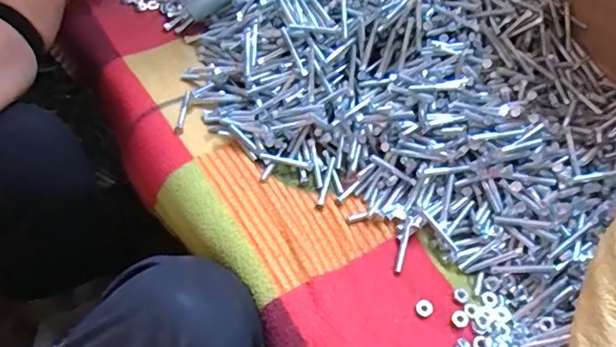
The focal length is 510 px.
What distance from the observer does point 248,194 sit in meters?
0.520

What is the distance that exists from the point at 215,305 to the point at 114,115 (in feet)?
0.969

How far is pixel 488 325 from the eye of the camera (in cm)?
46.1

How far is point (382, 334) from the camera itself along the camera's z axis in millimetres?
454

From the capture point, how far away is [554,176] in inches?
19.33

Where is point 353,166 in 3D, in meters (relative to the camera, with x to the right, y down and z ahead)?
(0.048, -0.007, 0.532)

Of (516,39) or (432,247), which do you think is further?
(516,39)

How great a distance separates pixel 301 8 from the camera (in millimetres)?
581

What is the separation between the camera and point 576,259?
18.09 inches

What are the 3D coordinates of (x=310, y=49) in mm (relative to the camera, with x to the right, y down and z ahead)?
(3, -135, 558)

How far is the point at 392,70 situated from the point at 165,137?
10.22 inches

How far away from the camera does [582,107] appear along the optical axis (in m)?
0.562

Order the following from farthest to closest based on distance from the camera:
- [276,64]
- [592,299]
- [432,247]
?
1. [276,64]
2. [432,247]
3. [592,299]

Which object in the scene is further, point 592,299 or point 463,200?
point 463,200

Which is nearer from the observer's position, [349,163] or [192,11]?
[349,163]

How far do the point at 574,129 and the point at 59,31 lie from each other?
1.901 ft

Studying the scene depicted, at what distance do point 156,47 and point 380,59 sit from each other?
0.281 m

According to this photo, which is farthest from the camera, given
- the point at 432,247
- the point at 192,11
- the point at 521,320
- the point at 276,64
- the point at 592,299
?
the point at 192,11

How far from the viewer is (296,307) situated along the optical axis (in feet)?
1.470

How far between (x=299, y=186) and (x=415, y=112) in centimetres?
14.5

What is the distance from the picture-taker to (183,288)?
0.399 metres

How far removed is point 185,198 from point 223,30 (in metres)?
0.227

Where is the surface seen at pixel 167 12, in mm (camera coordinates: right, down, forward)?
(-182, -208, 657)
